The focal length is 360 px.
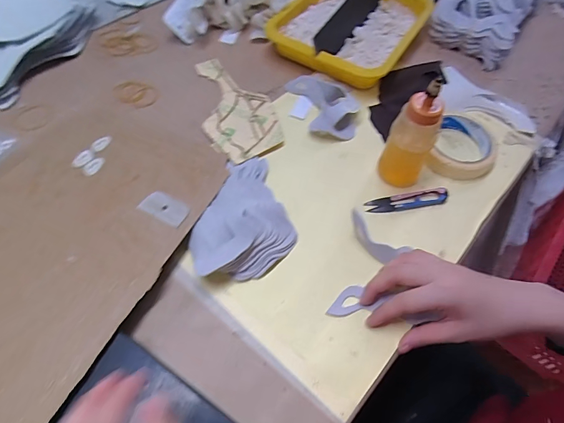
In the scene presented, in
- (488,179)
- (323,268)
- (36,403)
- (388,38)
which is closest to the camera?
(36,403)

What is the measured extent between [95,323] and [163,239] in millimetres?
94

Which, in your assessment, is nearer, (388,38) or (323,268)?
(323,268)

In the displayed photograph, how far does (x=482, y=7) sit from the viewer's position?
0.55 meters

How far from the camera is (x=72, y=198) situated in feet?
1.30

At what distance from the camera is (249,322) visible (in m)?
0.35

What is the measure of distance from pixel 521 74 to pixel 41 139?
0.68 meters

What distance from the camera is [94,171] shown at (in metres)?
0.42

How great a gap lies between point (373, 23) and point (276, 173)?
352mm

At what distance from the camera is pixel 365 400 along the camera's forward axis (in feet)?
1.03

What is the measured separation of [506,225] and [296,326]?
1.422ft

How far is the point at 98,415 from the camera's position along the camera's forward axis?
192 millimetres

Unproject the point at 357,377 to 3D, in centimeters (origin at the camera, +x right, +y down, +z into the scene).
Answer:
(7.0, 15.1, 32.1)

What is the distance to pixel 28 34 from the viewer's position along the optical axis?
0.51 metres

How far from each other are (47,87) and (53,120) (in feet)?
0.22

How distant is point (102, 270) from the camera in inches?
13.67

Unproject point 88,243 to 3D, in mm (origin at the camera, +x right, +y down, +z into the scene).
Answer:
(-190, 32, 363)

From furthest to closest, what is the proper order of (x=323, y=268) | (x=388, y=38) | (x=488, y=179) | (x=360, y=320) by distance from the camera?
(x=388, y=38) > (x=488, y=179) > (x=323, y=268) > (x=360, y=320)

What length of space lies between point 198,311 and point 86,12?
498 millimetres

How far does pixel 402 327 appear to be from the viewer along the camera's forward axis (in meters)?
0.34

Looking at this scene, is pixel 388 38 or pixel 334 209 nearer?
pixel 334 209

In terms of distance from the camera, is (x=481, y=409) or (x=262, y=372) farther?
(x=481, y=409)

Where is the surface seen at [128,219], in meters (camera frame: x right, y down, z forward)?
(-0.159, 0.009, 0.380)
